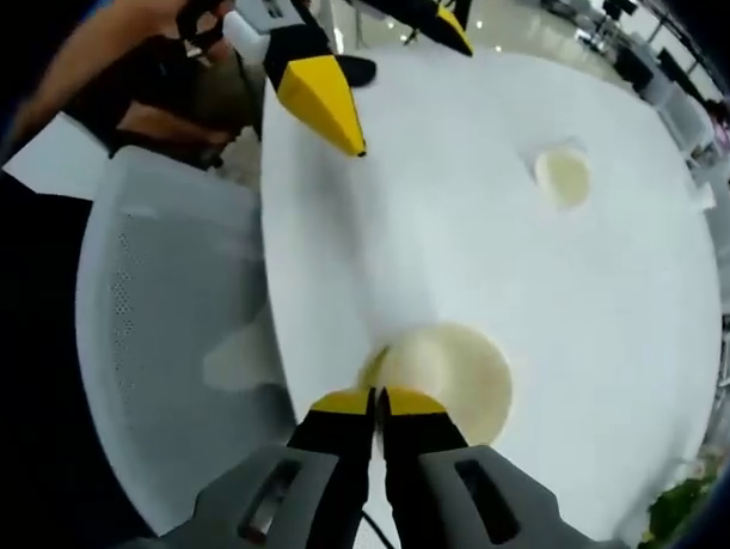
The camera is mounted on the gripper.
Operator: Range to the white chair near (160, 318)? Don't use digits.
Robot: seven inches
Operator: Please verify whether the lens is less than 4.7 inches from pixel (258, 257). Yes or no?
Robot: no
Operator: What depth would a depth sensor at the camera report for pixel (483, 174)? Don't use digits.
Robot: ten inches
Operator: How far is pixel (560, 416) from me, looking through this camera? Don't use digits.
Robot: seven inches
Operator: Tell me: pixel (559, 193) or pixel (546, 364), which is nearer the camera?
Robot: pixel (546, 364)
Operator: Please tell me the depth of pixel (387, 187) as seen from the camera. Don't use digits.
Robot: ten inches
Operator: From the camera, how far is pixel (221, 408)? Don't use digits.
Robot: eight inches
